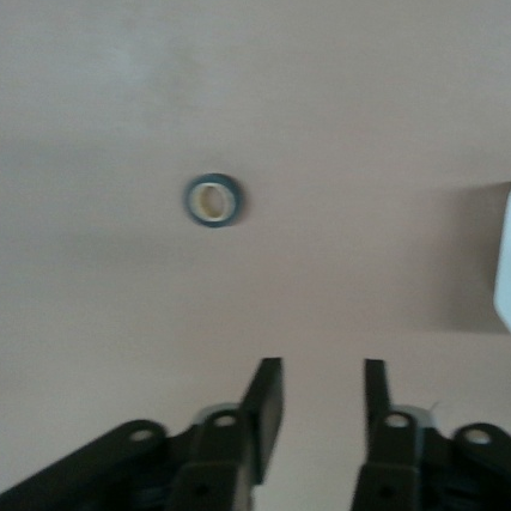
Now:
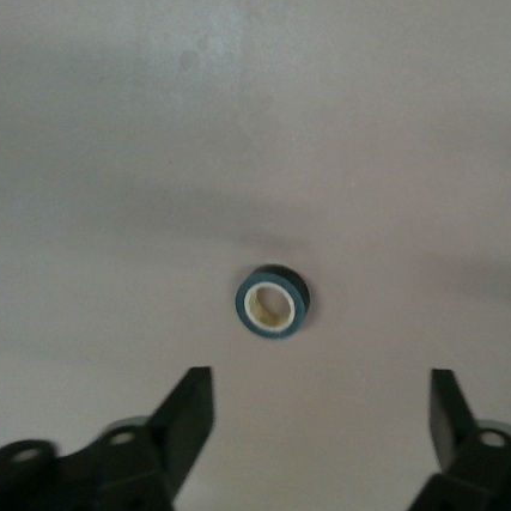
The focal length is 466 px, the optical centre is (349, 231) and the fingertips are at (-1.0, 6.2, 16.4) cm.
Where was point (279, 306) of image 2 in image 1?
[218, 202]
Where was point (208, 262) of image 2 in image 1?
[161, 176]
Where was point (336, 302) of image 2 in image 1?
[262, 195]
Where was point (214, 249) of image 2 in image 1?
[165, 165]
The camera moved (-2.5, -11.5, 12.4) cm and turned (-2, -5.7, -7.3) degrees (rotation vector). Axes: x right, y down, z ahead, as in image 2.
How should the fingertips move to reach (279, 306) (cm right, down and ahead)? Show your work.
Same point in image 1: (218, 202)
Lens distortion: small
With the camera's turn undone = (218, 202) rotated by (2, 5.7, 7.3) degrees = (272, 173)
Shift in y = 173 − 306 = -133 px
Pixels from centre = 173 − 231 = -58 px
Depth = (focal length × move down − pixels from centre × move ahead) / shift = (466 × (-11.5) − (-58) × 12.4) / (-133) = (-5359 − (-719.2)) / (-133) = -4639.8 / (-133) = 34.9 cm
Right of the camera = (x − centre x) × depth / focal length = (279 − 349) × 34.9 / 466 = -5.2 cm
Down from the camera = (y − centre y) × depth / focal length = (306 − 231) × 34.9 / 466 = 5.6 cm
Offset = (right, down, depth) − fingertips = (-5.2, 5.6, 34.9) − (-1.0, 6.2, 16.4) = (-4.2, -0.6, 18.5) cm
Would closing now pinch that exact spot? no
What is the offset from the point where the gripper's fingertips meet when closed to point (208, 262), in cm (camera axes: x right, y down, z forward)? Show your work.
Same point in image 1: (161, 176)
Lens distortion: small
With the camera's turn undone = (161, 176) rotated by (2, 5.7, 7.3) degrees = (221, 142)
Shift in y = 142 − 262 = -120 px
Pixels from centre = 142 − 231 = -89 px
Depth = (focal length × move down − pixels from centre × move ahead) / shift = (466 × (-11.5) − (-89) × 12.4) / (-120) = (-5359 − (-1103.6)) / (-120) = -4255.4 / (-120) = 35.5 cm
Right of the camera = (x − centre x) × depth / focal length = (208 − 349) × 35.5 / 466 = -10.7 cm
Down from the camera = (y − centre y) × depth / focal length = (262 − 231) × 35.5 / 466 = 2.4 cm
Offset = (right, down, depth) − fingertips = (-10.7, 2.4, 35.5) − (-1.0, 6.2, 16.4) = (-9.7, -3.8, 19.1) cm
Would closing now pinch that exact spot? no
